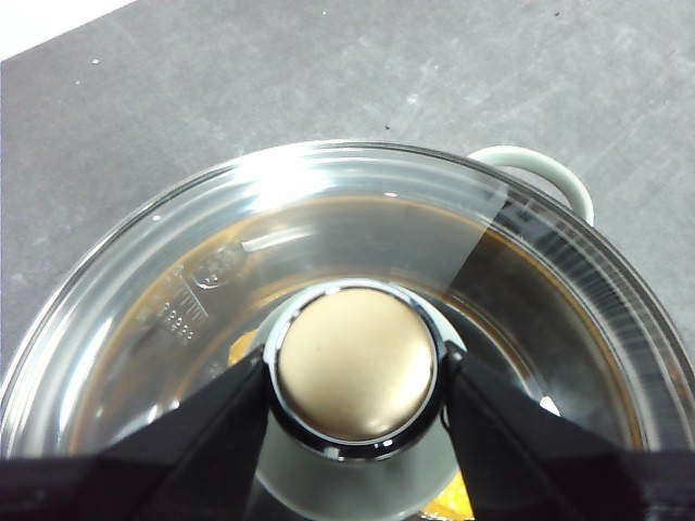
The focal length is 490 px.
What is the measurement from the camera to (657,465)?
5.6 cm

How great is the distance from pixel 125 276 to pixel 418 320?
13.9cm

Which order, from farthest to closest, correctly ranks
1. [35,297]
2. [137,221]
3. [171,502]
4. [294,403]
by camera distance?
[35,297] > [137,221] > [294,403] > [171,502]

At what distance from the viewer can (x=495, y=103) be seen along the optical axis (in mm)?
436

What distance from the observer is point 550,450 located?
0.080 meters

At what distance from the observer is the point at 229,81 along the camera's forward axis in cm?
45.0

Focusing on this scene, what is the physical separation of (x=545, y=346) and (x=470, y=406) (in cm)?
13.7

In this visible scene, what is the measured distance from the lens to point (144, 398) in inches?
8.22

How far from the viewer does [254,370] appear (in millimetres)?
116

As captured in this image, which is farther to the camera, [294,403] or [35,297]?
[35,297]

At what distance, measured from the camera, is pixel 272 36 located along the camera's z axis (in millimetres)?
481

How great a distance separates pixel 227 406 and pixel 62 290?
135 millimetres

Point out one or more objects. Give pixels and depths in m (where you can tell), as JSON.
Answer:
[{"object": "corn", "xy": [451, 506]}, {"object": "lid", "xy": [358, 232], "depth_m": 0.235}]

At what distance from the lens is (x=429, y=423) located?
0.113m

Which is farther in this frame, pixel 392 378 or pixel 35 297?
pixel 35 297

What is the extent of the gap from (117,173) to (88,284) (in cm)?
23.2

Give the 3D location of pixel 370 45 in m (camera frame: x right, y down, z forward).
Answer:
(0.015, -0.208, 0.475)

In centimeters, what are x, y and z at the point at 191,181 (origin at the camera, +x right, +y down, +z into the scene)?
(-7.4, -3.6, 22.3)
